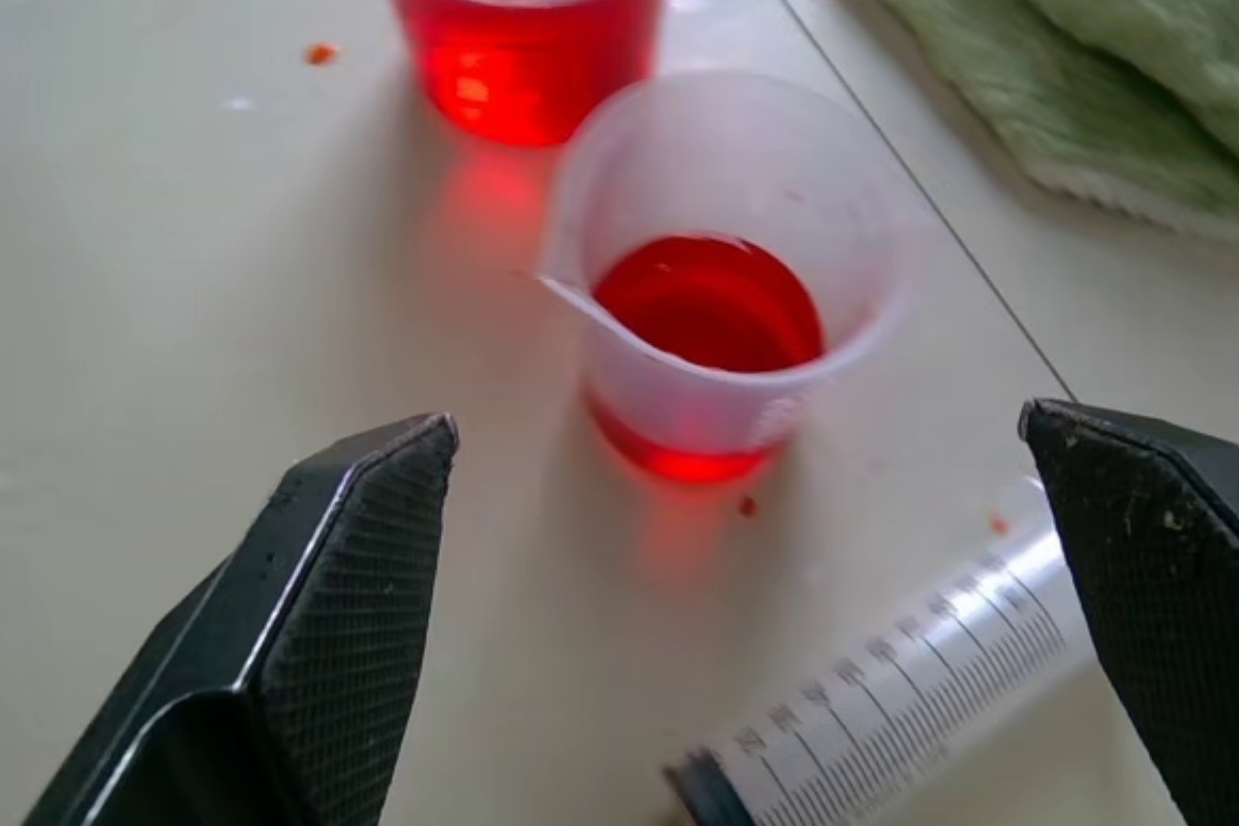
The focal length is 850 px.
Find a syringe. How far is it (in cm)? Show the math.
Position in the image: (839, 754)
Edge pixels: (815, 680), (902, 801)
Size in pixels = √((902 − 815)² + (801 − 680)²) = 149 px
Physical size ≈ 3.4 cm
Distance from the camera = focal length × physical size / size in pixels = 850 × 3.4 / 149 = 19.4 cm
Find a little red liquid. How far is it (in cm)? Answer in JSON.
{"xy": [711, 302], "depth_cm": 23.9}
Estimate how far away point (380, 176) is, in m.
0.280
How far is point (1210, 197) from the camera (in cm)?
29.2
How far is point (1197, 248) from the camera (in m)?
0.293
